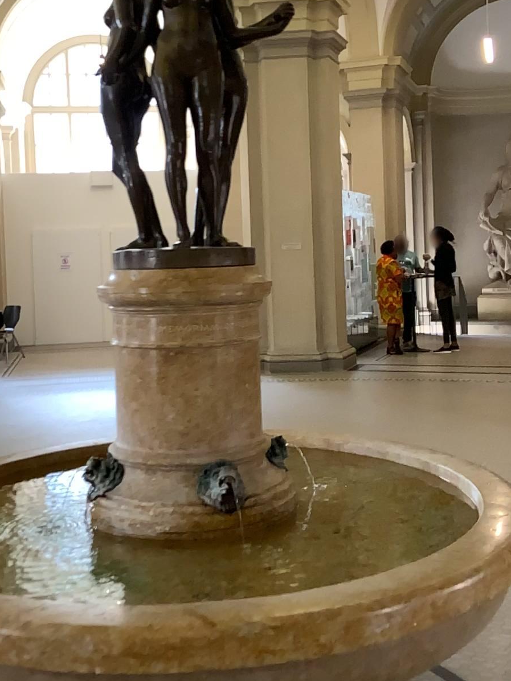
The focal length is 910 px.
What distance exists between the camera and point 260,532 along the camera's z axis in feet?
8.68

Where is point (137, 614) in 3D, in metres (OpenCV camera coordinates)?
(-0.25, 0.56, 1.92)

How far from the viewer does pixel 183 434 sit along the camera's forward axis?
8.54ft

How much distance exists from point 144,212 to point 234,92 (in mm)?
468

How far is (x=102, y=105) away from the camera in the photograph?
2.61m

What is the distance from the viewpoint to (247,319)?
2660mm

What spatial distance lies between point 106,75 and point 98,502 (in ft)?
4.08

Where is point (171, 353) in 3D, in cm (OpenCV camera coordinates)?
(-24, 4, 258)

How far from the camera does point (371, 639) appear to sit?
2.00 metres

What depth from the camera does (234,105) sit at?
2719mm

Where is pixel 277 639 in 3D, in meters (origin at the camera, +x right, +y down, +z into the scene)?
(0.04, 0.61, 1.91)

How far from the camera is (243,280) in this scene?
2620 mm

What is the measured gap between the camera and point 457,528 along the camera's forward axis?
2.38 meters

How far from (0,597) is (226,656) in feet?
1.69

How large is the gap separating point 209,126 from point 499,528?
4.42 feet

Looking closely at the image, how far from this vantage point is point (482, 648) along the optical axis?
11.5ft
